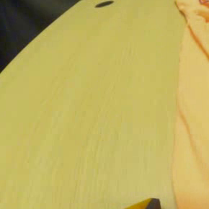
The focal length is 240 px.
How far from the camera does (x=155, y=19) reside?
449mm

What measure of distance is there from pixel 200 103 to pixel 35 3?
3.311ft

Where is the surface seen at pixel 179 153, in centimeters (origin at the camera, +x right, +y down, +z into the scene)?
(6.2, 4.7, 18.4)

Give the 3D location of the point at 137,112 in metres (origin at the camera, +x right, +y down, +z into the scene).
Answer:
(0.036, 0.010, 0.245)

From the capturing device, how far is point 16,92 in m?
0.40

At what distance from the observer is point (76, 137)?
25.0cm

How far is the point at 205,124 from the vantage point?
0.20 meters

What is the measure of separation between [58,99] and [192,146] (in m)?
0.20

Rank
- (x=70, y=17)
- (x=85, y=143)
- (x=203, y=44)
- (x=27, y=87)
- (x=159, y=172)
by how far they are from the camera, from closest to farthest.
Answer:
(x=159, y=172), (x=85, y=143), (x=203, y=44), (x=27, y=87), (x=70, y=17)

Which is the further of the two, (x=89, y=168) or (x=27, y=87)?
(x=27, y=87)

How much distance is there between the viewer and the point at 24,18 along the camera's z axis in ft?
3.38

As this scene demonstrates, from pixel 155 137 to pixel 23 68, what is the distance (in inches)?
14.41

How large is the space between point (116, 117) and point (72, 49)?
0.827ft

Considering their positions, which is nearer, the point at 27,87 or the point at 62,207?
the point at 62,207

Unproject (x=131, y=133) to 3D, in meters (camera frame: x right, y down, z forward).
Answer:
(0.026, 0.032, 0.226)

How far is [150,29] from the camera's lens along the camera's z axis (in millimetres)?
411

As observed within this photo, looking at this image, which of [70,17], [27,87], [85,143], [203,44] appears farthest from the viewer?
[70,17]

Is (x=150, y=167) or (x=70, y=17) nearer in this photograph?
(x=150, y=167)

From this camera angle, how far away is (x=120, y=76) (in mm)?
312

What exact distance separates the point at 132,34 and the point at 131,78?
6.21 inches

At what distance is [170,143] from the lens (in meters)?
0.20

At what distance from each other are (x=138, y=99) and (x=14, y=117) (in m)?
0.20

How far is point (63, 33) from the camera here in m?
0.56
